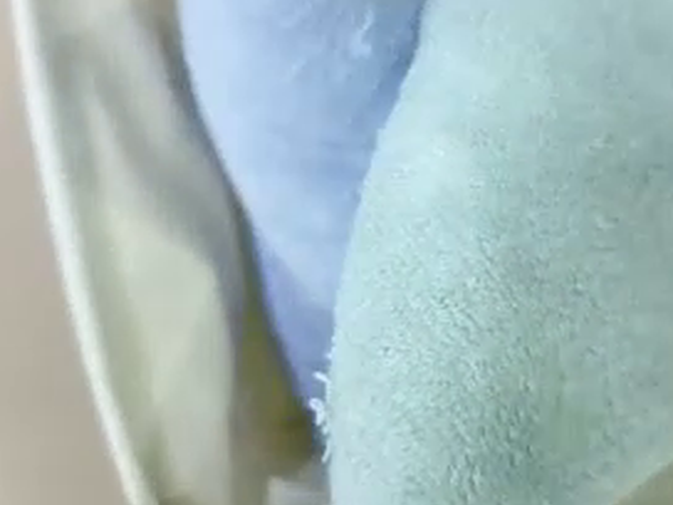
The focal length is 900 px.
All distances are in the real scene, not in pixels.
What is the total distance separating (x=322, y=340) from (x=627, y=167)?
0.167 metres

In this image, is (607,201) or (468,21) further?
(468,21)

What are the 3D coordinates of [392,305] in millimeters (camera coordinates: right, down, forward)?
(8, 7, 123)

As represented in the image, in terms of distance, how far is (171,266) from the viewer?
0.269 m

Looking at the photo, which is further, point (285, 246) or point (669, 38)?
point (285, 246)

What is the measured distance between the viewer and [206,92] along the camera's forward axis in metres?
0.243

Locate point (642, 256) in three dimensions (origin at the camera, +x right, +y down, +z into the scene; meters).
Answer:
(0.049, 0.001, 0.139)

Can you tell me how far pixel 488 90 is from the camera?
0.147 metres

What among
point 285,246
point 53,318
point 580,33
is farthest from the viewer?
point 53,318

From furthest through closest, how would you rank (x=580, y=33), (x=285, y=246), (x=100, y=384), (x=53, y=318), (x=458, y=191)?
(x=53, y=318), (x=285, y=246), (x=100, y=384), (x=580, y=33), (x=458, y=191)

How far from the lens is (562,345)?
4.83 inches

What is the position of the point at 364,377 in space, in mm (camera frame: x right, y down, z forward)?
(4, 17, 119)

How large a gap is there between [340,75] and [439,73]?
2.72 inches

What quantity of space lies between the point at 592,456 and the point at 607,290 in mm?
27

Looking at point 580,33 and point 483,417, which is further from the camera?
point 580,33

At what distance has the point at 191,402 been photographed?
0.871ft

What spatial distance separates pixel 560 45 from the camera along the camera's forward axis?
0.157m

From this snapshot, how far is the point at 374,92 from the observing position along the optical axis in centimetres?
22.3

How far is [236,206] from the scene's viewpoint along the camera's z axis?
0.306m

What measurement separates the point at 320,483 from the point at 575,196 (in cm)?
18.4

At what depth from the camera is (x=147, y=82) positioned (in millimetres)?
271

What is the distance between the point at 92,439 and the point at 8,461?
0.183ft

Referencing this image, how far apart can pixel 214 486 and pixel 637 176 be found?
0.561 feet
